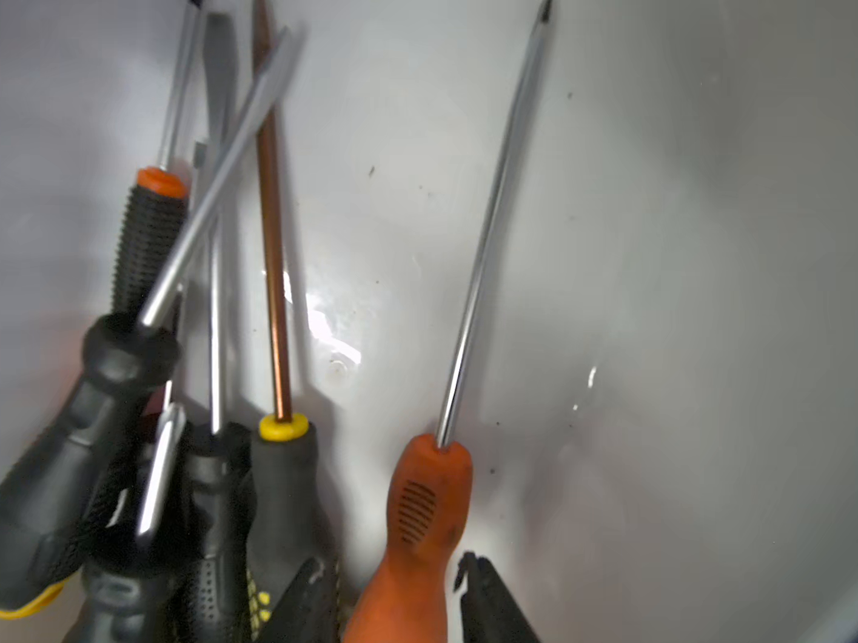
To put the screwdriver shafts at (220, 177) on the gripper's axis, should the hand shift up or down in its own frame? up
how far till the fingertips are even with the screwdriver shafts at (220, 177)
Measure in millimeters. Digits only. 38
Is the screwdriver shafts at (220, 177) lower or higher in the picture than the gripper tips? higher
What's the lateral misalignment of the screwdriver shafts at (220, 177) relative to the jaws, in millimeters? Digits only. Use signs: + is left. 40
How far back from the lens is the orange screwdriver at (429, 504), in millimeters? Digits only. 107
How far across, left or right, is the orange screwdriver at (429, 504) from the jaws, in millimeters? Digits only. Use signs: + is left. -9
